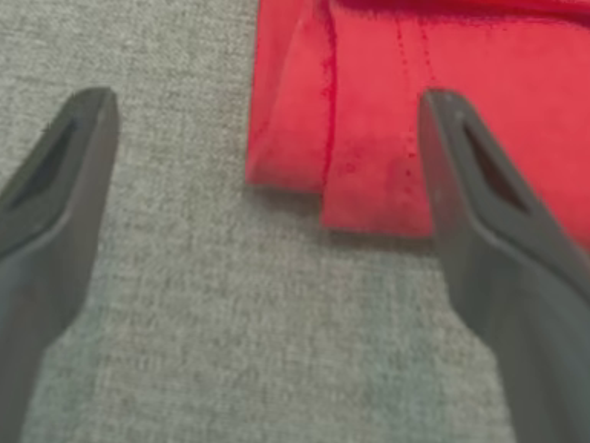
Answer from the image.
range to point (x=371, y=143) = 0.116 m
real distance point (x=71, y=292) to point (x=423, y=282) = 0.061 m
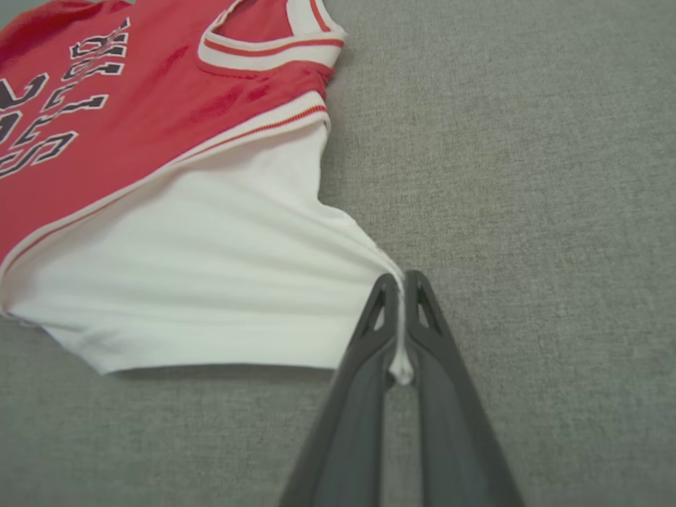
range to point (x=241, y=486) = 0.116 m
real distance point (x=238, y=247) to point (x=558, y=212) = 0.121 m
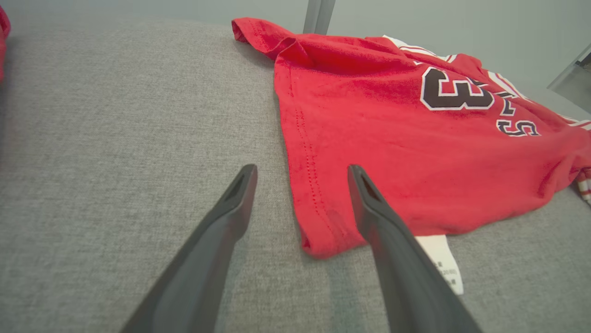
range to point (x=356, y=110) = 0.192 m
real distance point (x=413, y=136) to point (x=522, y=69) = 1.037 m
